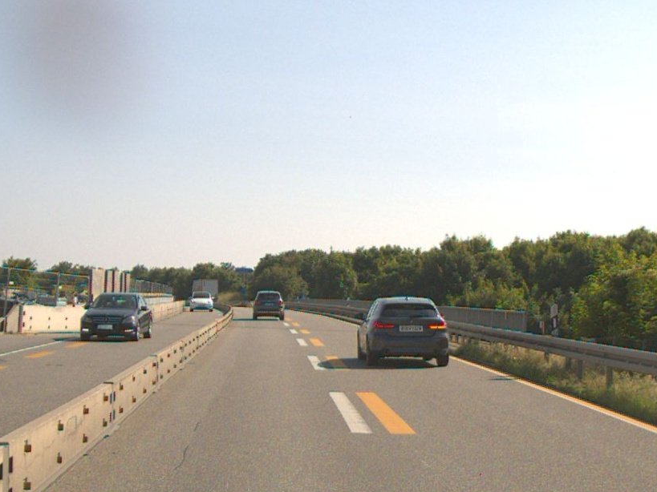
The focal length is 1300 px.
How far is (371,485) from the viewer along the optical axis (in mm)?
10633

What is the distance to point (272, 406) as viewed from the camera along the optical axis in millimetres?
17973

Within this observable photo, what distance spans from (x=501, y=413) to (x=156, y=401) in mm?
5039

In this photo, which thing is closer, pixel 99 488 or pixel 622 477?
pixel 99 488

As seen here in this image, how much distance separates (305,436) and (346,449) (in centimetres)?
129

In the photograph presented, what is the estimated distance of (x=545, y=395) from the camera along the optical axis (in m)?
19.9

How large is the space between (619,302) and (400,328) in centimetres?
1249

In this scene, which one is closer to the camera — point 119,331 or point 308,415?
point 308,415

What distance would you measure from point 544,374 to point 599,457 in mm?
11689

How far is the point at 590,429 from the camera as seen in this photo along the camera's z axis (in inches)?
598

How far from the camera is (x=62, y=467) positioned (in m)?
10.6

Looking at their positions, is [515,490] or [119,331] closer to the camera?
[515,490]

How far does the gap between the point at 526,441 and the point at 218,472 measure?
411 centimetres

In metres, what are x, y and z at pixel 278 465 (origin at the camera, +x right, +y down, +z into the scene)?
(-0.45, 1.91, 11.75)

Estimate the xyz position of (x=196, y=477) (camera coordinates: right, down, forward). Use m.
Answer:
(-1.13, 1.87, 10.95)

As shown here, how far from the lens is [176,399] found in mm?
18608

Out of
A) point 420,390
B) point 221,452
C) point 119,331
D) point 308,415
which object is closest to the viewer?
point 221,452

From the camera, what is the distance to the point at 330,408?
17.6 meters

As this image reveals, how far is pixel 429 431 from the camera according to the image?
14.9 m

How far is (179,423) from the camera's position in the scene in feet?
50.7

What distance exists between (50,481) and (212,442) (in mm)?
3641

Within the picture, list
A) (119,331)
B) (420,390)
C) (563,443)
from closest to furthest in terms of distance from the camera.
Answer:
(563,443)
(420,390)
(119,331)

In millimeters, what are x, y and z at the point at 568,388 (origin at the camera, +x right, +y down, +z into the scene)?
(3993, 2260, 21586)
